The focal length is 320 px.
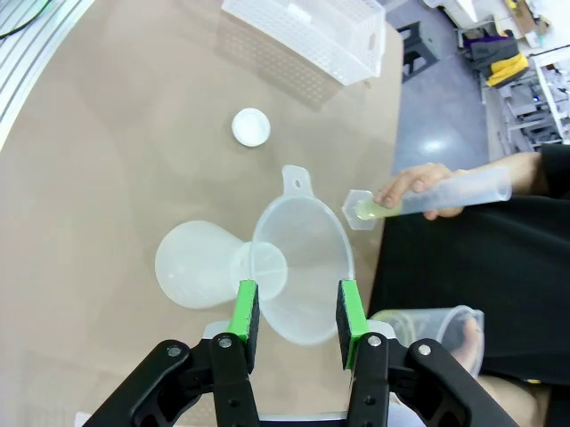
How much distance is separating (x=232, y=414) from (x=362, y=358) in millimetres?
47

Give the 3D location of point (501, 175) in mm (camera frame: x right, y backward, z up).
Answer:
(259, -325, 52)

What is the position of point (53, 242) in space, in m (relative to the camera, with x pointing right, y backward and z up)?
(-0.253, -0.288, -0.026)

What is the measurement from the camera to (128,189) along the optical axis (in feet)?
1.125

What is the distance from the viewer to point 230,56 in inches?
16.97

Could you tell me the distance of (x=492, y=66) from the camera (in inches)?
110.96

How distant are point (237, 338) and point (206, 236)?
0.291 m

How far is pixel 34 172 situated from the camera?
27.9 centimetres

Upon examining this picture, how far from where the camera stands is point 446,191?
35.9 cm

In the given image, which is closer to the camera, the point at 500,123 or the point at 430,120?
the point at 430,120

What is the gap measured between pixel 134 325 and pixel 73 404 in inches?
5.18

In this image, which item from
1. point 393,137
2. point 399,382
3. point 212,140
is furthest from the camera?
point 393,137

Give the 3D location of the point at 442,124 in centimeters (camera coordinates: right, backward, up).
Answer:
(136.2, -251.8, 82.2)

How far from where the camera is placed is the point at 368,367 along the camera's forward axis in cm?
9.6

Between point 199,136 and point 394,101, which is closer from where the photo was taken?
point 199,136

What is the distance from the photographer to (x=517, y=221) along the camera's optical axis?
390mm

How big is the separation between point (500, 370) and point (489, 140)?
12.301ft

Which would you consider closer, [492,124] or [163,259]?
[163,259]

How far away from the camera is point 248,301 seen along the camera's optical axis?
0.445 feet

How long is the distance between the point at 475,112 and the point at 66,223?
3.809 meters

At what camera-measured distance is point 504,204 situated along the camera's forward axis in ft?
1.365

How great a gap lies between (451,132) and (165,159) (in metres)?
2.862

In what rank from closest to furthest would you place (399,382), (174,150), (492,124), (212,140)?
(399,382)
(174,150)
(212,140)
(492,124)
